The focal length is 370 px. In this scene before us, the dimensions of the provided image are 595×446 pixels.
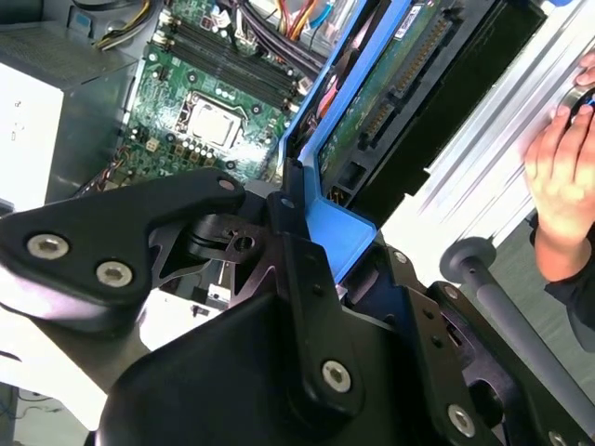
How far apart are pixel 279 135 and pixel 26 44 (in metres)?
0.241

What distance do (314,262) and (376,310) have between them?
0.033m

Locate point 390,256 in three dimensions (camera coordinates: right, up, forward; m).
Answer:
(0.032, -0.012, 0.124)

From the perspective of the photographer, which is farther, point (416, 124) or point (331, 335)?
point (416, 124)

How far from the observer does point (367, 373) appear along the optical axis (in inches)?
3.04

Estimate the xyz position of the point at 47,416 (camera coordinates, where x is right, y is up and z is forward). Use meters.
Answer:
(-1.288, -1.015, 1.884)

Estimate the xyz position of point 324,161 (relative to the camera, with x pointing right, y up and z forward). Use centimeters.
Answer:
(1.1, 2.4, 15.0)

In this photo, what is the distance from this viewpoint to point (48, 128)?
0.275 metres

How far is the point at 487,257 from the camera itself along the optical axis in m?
0.527

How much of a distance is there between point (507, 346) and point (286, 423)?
0.248ft

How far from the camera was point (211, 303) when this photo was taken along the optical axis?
363 mm

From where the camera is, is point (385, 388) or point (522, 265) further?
point (522, 265)

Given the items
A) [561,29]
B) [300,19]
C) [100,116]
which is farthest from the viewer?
[561,29]

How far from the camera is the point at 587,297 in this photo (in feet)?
1.850

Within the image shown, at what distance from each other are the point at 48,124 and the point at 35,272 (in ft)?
0.882

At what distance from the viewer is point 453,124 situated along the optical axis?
111 mm

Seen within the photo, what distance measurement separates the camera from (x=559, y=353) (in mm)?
1911

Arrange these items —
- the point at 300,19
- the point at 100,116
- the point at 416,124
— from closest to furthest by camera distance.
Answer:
the point at 416,124, the point at 300,19, the point at 100,116

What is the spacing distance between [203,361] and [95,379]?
0.058 feet

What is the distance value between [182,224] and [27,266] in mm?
39

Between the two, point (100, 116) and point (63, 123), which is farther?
point (100, 116)

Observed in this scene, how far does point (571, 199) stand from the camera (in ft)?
1.380

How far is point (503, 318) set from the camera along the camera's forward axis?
46.9 centimetres
